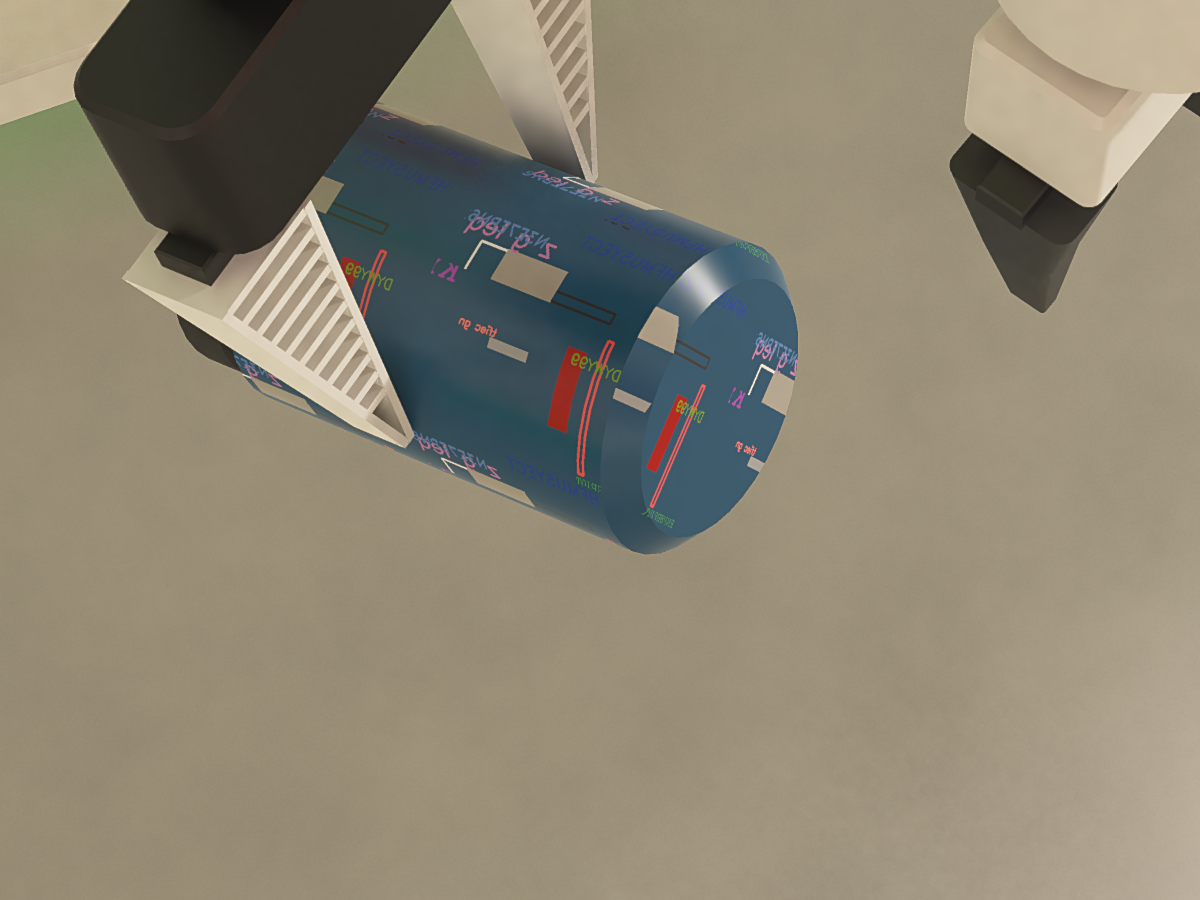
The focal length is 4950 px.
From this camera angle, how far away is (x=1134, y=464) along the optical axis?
77.35 inches

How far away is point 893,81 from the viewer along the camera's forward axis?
2.010m

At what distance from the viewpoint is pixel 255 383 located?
1.080 m

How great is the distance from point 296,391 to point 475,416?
5.3cm

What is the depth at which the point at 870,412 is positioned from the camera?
6.462ft

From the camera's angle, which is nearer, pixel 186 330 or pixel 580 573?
pixel 186 330

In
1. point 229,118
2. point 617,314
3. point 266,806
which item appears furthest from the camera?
point 266,806

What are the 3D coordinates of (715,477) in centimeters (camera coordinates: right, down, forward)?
(2.4, 0.6, 104.7)

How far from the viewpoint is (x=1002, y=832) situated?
192.1 cm

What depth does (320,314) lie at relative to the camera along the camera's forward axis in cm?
99.7

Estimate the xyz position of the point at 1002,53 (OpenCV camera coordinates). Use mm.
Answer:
(71, -70, 869)

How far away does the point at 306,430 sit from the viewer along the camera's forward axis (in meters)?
1.965

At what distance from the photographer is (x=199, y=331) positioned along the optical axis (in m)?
1.082

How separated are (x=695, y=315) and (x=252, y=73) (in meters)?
0.125

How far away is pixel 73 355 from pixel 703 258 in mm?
978

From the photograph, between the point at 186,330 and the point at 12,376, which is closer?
the point at 186,330

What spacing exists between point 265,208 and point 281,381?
117 mm
